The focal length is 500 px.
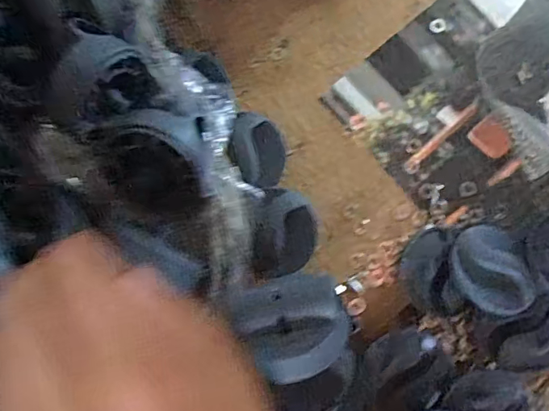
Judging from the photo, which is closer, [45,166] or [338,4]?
[45,166]

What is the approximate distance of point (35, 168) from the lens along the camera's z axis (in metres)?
0.314

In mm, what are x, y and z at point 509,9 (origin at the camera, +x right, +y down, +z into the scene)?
(171, -143, 358)

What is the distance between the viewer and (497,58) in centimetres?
35.3

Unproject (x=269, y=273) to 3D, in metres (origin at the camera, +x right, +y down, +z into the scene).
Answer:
(-0.003, 0.043, 0.317)

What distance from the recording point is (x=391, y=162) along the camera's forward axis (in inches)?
13.54

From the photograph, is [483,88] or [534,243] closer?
[534,243]

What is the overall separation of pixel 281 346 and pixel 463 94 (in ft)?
0.711

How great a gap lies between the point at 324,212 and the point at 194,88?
11.6 cm

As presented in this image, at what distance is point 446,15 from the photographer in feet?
1.179

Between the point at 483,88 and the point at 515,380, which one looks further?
the point at 483,88

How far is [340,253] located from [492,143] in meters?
0.132

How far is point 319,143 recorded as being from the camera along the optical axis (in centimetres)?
35.1

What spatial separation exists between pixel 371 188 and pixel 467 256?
0.077m

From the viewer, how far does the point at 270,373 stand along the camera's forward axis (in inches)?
10.72

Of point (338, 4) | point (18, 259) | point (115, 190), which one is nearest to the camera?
point (18, 259)

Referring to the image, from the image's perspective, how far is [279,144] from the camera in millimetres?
342

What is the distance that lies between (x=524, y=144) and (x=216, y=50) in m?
0.228

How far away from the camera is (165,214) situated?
32.8cm

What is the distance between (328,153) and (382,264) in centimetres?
8.5

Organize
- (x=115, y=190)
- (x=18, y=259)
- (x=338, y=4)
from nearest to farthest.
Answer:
(x=18, y=259) → (x=115, y=190) → (x=338, y=4)

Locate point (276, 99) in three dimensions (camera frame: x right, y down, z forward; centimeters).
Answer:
(0.2, -7.5, 35.8)

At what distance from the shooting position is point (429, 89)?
0.351 meters
